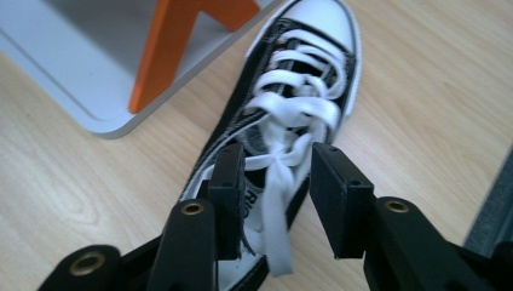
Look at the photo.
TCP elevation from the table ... 0.09 meters
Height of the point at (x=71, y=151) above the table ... 0.00 meters
